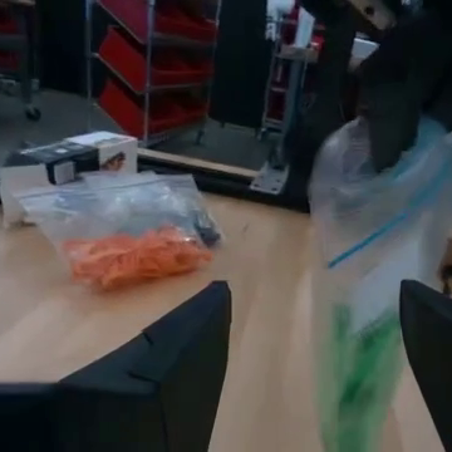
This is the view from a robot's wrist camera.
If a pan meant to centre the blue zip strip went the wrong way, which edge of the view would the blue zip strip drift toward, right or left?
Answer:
right
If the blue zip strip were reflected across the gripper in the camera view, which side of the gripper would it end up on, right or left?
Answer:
left
